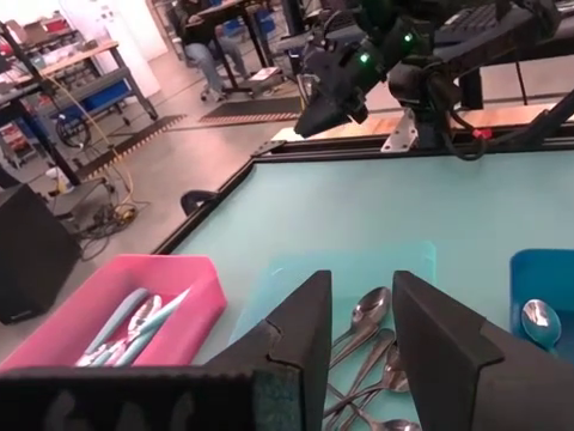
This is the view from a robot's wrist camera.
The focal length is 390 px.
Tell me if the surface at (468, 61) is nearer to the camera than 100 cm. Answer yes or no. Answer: Yes
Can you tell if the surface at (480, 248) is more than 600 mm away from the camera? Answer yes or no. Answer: No
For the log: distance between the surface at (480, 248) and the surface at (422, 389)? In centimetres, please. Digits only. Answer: 39
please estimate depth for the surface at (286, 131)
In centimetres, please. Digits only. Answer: 90
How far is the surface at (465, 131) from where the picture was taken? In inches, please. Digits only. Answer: 24
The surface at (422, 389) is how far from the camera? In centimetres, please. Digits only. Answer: 8
